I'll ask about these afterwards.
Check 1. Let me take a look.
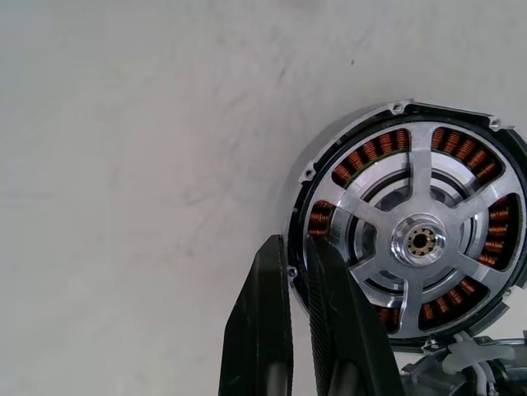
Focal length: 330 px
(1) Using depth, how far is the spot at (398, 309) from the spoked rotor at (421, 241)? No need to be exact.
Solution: approximately 3 cm
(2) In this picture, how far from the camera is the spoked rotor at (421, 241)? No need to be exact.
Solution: approximately 11 cm
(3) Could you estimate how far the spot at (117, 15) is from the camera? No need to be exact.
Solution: approximately 13 cm
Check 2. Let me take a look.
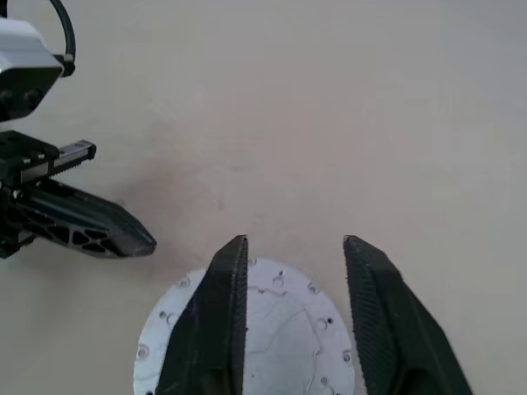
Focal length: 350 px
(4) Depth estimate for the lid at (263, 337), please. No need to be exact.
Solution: approximately 14 cm
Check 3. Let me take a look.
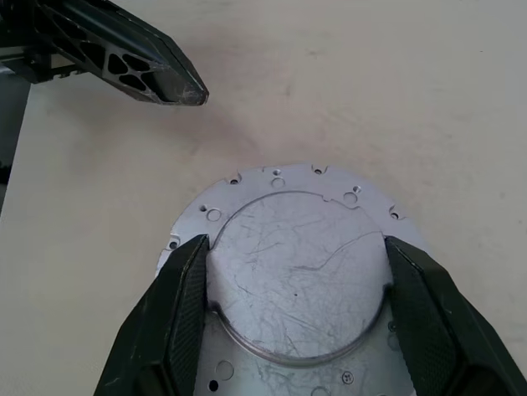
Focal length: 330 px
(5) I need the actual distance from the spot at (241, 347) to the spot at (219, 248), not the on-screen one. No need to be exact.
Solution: approximately 3 cm
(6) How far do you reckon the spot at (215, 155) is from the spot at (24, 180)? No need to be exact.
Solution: approximately 9 cm
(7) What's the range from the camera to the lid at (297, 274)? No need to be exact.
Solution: approximately 10 cm
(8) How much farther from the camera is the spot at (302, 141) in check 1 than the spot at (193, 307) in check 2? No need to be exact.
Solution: 7 cm
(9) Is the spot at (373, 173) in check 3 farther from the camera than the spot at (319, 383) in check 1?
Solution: yes
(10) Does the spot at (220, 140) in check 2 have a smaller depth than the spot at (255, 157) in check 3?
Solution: no
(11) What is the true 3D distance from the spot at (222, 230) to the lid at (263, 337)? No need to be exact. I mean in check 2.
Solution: approximately 10 cm
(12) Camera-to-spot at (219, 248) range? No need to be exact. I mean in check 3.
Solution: approximately 10 cm
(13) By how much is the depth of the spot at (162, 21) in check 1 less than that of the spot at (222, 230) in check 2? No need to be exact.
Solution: 10 cm
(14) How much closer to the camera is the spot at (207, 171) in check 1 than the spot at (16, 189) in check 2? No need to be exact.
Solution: 3 cm
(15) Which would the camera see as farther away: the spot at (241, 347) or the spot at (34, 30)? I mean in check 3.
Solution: the spot at (34, 30)
